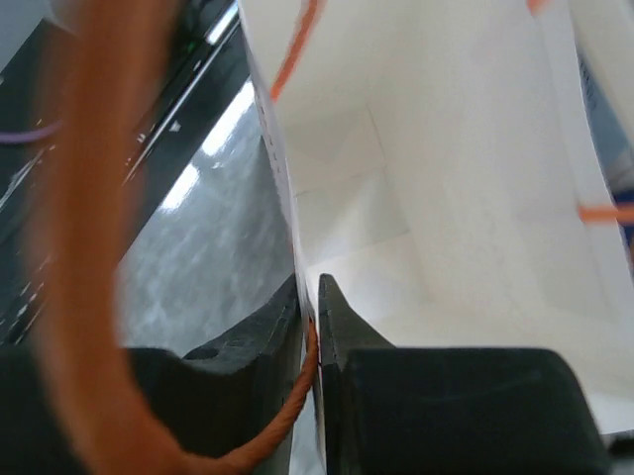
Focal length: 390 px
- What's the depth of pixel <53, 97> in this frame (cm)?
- 33.5 centimetres
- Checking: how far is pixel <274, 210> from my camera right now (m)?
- 0.377 metres
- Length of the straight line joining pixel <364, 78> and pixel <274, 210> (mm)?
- 144 millimetres
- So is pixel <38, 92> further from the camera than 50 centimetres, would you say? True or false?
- false
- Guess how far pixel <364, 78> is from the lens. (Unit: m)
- 0.329 metres
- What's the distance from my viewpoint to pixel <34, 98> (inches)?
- 13.1 inches
